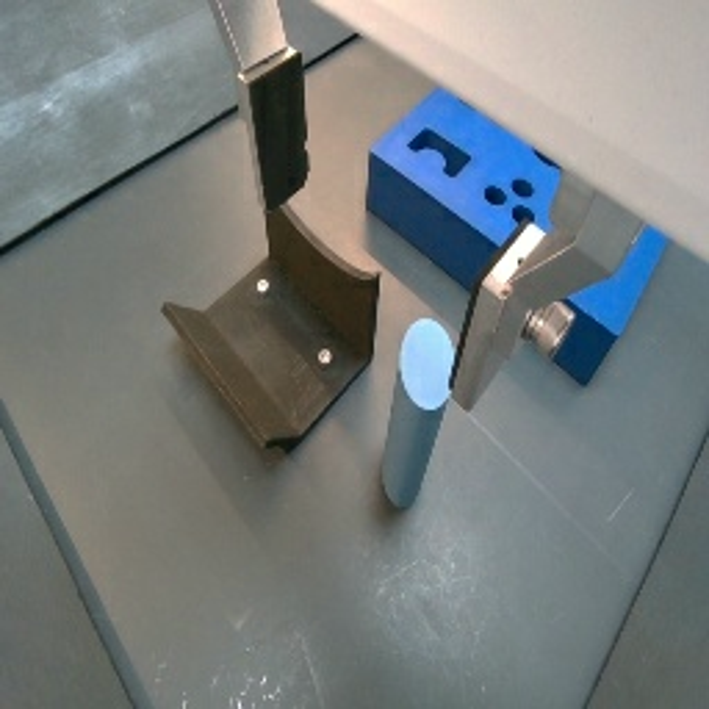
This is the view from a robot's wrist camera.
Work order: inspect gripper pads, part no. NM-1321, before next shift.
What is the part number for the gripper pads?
NM-1321

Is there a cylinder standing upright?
Yes, there is.

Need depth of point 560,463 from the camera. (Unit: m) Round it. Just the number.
0.31

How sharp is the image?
The image is slightly soft and low in resolution, but the objects are clear.

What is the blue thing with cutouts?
It is a blue block with round holes and a shaped slot in its top.

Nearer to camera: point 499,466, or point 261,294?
point 499,466

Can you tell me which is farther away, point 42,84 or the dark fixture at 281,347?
point 42,84

